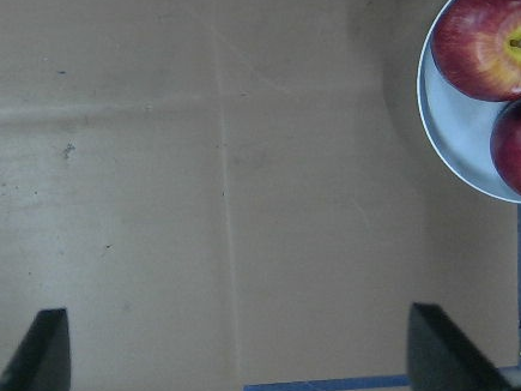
Prompt: If the camera-carrying gripper advances 9 centimetres, do the fingertips travel past the point even with the apple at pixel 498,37? Answer in JSON.
Response: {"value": false}

Prompt: Is the plate at pixel 459,121 located at a straight-line distance greater than 20 centimetres from the gripper's fingertips? Answer in JSON.
Response: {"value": true}

Prompt: From the camera's view, does the gripper sit left or right of the apple? Answer in JSON.
Response: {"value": "left"}

Prompt: To avoid the apple, does the gripper need to move down or up in the image? Answer in JSON.
Response: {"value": "down"}

